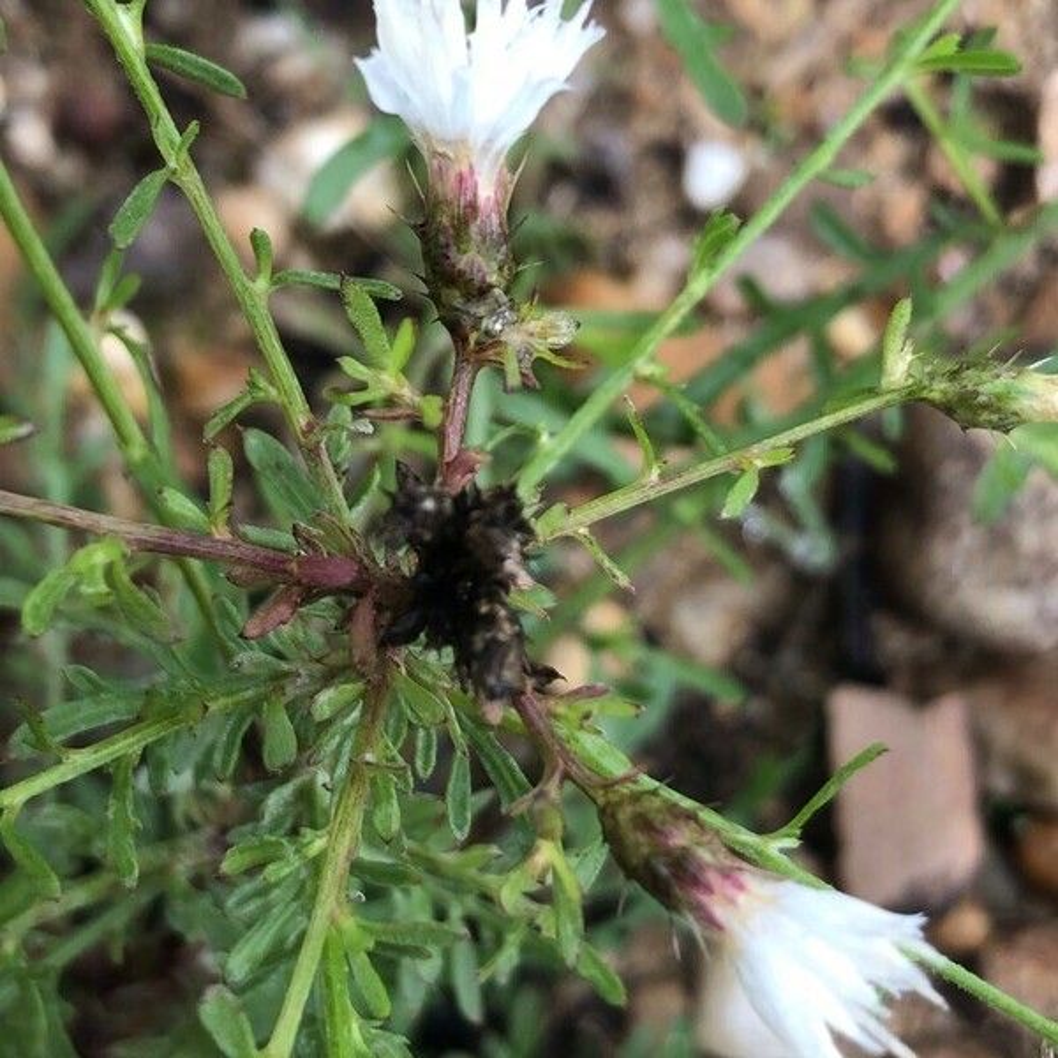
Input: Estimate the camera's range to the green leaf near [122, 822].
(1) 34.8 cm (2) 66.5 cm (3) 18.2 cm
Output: (3)
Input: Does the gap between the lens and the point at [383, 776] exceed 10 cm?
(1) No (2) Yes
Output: (2)
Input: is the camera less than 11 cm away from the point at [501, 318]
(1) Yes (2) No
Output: (2)
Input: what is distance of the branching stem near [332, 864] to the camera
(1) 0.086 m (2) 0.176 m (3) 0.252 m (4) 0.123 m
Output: (2)
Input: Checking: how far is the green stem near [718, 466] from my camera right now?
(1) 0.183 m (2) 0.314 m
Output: (1)
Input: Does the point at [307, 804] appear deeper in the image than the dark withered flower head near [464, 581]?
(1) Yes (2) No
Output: (1)
